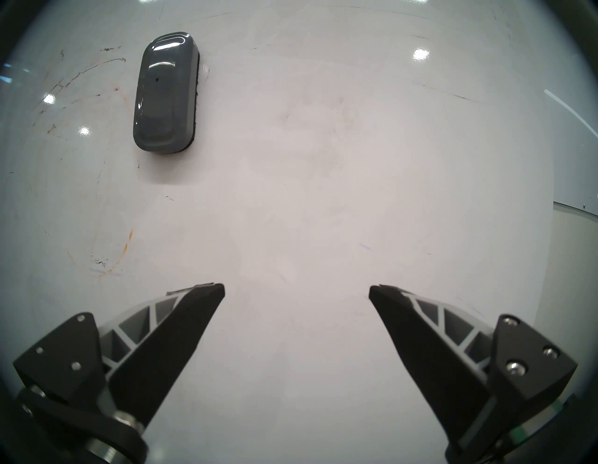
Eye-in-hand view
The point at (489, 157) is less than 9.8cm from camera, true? No.
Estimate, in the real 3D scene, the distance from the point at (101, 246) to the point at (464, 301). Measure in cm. About 39.9cm.
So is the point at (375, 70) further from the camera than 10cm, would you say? Yes.
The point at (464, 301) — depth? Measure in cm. About 21.2cm.
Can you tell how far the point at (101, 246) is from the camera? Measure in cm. About 22.9cm.
